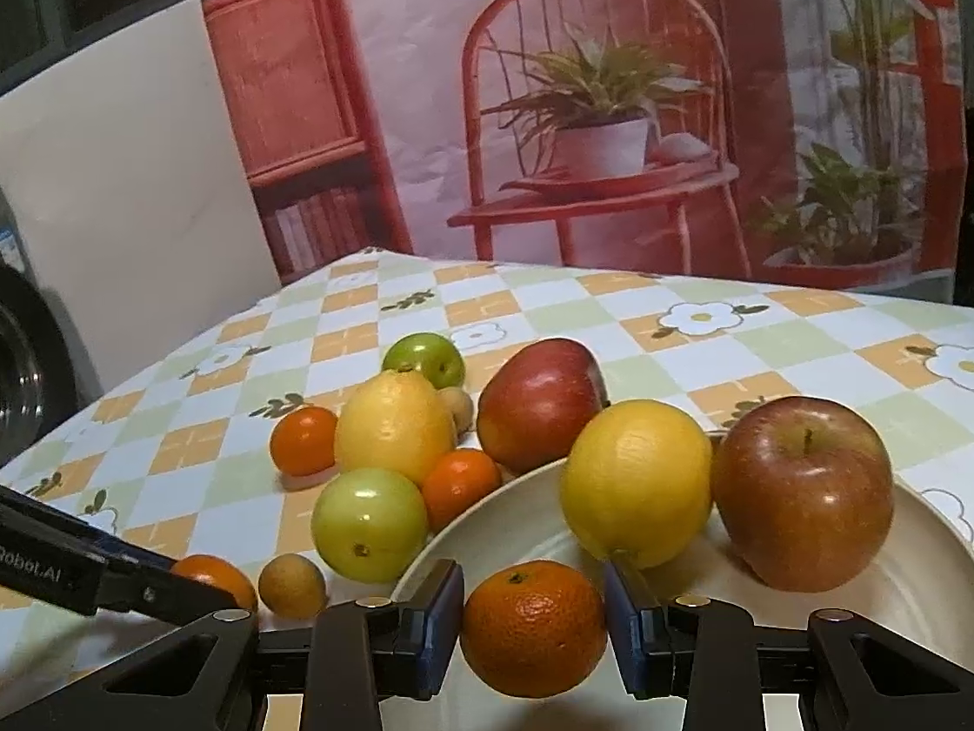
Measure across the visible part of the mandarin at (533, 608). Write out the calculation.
True size ≈ 3.1 cm
Edge pixels: (533, 560), (533, 699)
Apparent size = 699 − 560 = 139 px
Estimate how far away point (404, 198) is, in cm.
89.5
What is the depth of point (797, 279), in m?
1.05
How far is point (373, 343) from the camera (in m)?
0.48
